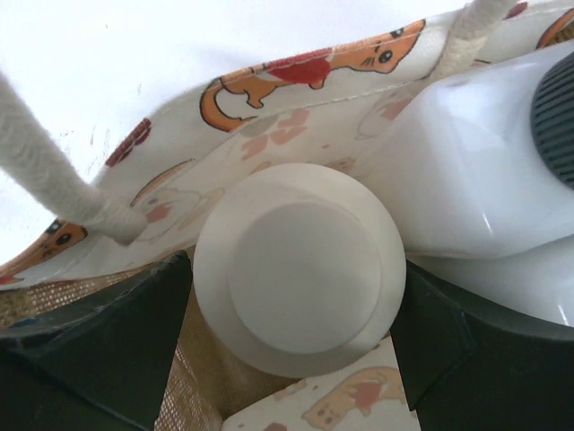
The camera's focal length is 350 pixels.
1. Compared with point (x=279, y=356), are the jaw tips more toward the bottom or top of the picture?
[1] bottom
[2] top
2
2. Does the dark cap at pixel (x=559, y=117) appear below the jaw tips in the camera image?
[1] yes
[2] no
2
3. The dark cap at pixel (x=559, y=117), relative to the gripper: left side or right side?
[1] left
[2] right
2
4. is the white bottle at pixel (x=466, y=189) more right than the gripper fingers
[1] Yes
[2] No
1
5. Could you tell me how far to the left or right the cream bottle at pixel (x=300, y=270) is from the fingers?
right by 0.5 centimetres
